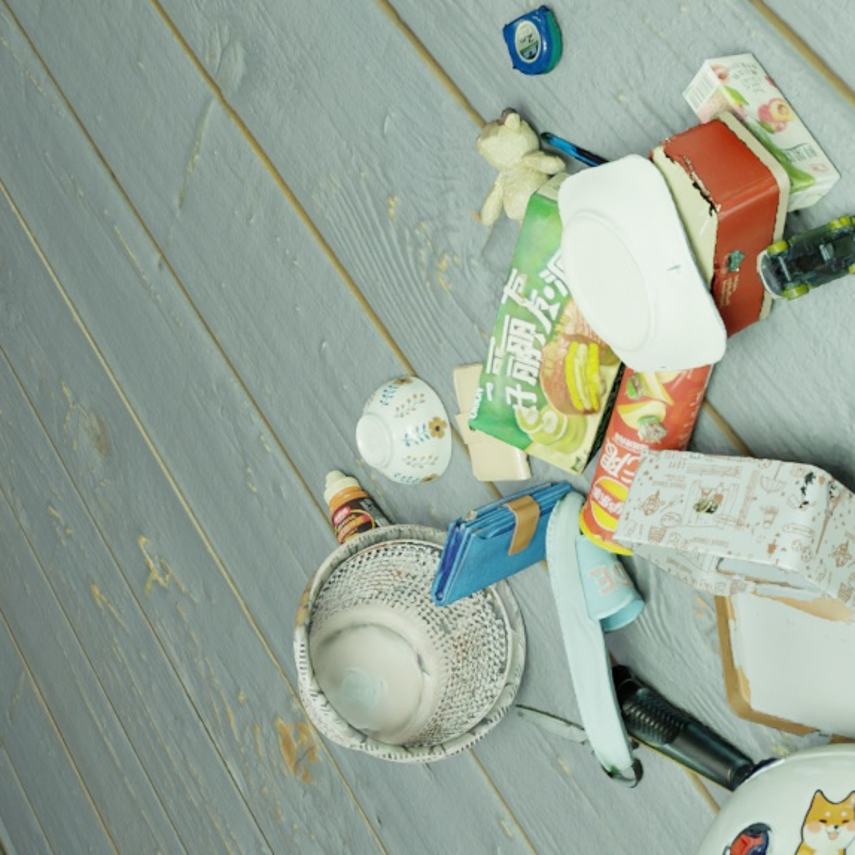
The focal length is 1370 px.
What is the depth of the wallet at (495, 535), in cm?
124.6
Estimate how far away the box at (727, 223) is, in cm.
99.5
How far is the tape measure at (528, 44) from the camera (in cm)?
117.6
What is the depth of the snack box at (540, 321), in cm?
115.4
